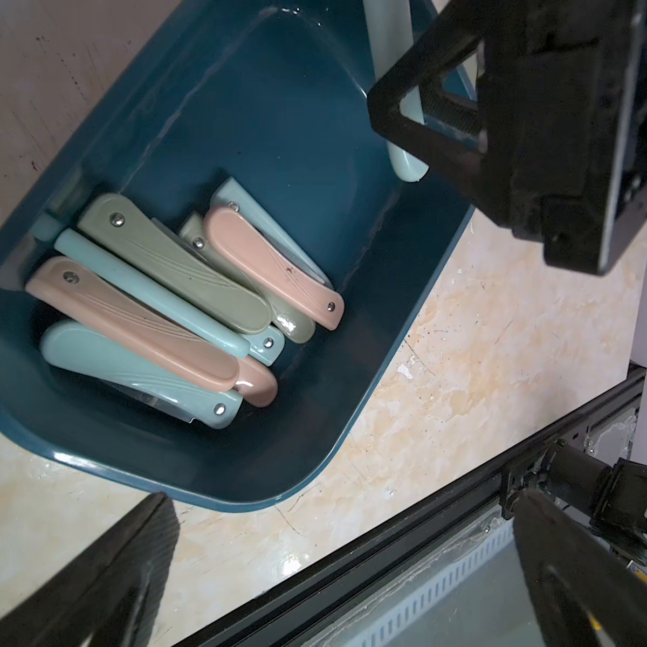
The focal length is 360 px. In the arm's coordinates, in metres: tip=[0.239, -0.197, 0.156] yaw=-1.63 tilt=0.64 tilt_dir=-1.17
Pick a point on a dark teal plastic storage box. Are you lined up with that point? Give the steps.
Dark teal plastic storage box: at (246, 101)
Spot straight below the gripper: (219, 381)
Error right in the image ≈ 0.030 m
Error up in the image ≈ 0.135 m
Image right, in the arm's axes = (cos(yaw), sin(yaw)) = (cos(-1.63), sin(-1.63)) = (-0.059, -0.998)
Image up, in the arm's axes = (-sin(yaw), cos(yaw)) = (0.998, -0.059)
Move = error right × image right + error up × image up = 0.030 × (-0.059, -0.998) + 0.135 × (0.998, -0.059) = (0.133, -0.038) m
Target = tip + move = (0.239, -0.197) + (0.133, -0.038) = (0.372, -0.235) m
Distance to move = √(0.133² + (-0.038)²) = 0.138 m
Lined up (within 0.02 m)? 0.138 ≥ 0.02, so no
